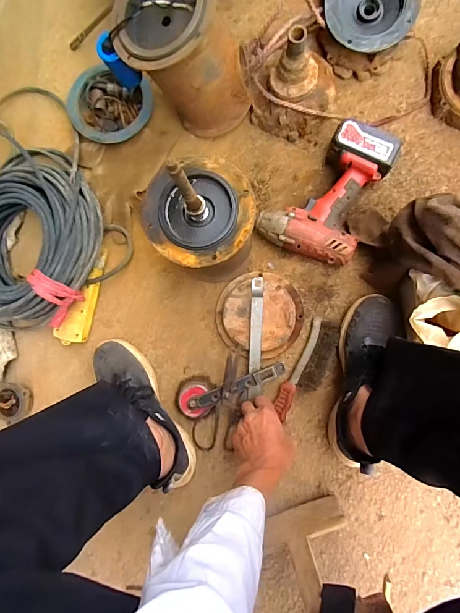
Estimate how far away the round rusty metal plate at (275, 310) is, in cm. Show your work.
Opposite edges: (215, 316), (304, 316)
Real size parallel to the image plane ≈ 15.7 cm
Apparent size = 304 - 215 = 89 px
Focal length ≈ 360 px
Depth = focal length × real size / apparent size = 360 × 15.7 / 89 = 63.5 cm
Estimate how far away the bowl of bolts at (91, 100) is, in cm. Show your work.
Opposite edges: (66, 104), (153, 104)
Real size parallel to the image plane ≈ 16.2 cm
Apparent size = 153 - 66 = 87 px
Depth = focal length × real size / apparent size = 360 × 16.2 / 87 = 67.0 cm
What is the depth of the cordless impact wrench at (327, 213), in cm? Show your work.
Opposite edges: (358, 121), (297, 253)
Real size parallel to the image plane ≈ 24.7 cm
Apparent size = √((358 - 297)² + (253 - 121)²) = 145 px
Depth = focal length × real size / apparent size = 360 × 24.7 / 145 = 61.3 cm
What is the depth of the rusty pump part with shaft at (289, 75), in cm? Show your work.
Opposite edges: (293, 24), (293, 142)
Real size parallel to the image plane ≈ 19.4 cm
Apparent size = 142 - 24 = 118 px
Depth = focal length × real size / apparent size = 360 × 19.4 / 118 = 59.2 cm
